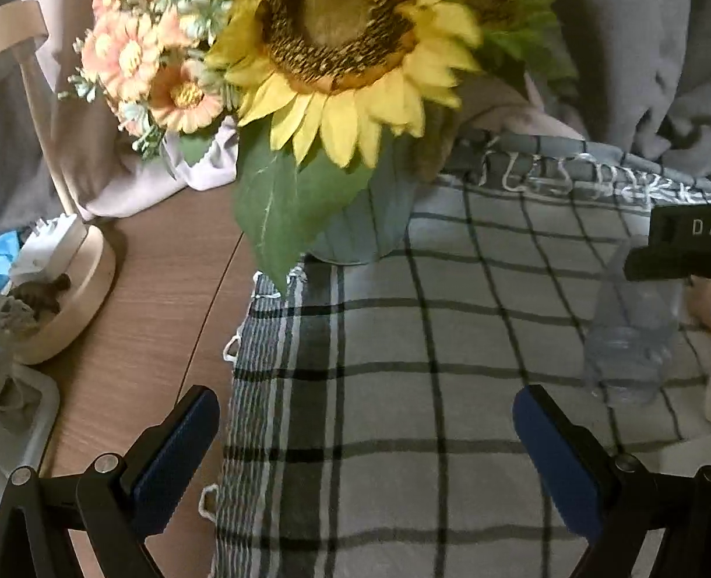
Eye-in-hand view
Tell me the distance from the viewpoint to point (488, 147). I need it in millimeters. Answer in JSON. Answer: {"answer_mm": 330}
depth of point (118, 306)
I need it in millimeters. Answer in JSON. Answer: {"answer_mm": 283}
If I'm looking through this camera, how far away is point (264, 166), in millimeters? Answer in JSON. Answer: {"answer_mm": 151}
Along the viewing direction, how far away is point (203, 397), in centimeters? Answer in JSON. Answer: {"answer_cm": 9.5}
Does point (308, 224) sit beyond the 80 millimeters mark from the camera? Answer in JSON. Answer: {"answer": true}
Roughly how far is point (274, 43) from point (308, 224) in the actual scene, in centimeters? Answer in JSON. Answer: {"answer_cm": 7.1}
